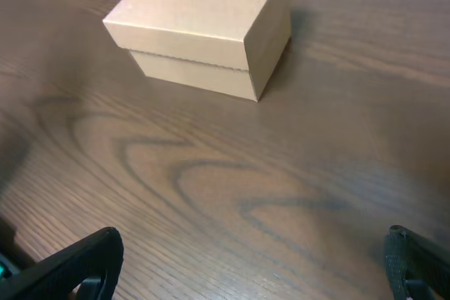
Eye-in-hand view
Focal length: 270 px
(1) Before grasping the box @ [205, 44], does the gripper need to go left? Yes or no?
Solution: Yes.
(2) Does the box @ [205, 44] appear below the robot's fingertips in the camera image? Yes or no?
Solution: No.
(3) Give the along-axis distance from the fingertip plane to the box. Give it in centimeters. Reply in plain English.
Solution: About 23.7 centimetres, forward only.
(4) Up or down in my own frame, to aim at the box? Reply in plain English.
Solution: Up, in the image.
